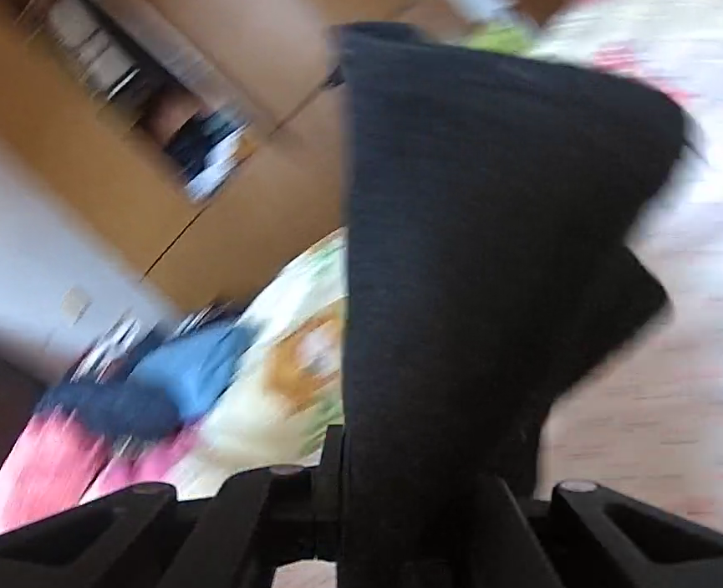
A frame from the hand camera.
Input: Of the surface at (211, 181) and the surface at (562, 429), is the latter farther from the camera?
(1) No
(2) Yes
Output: (1)
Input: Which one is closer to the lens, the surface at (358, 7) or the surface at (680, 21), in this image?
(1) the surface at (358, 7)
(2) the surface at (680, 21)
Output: (2)
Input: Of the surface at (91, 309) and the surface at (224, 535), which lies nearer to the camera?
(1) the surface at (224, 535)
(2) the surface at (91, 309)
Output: (1)
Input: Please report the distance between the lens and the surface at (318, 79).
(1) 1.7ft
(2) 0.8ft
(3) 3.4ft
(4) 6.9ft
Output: (4)
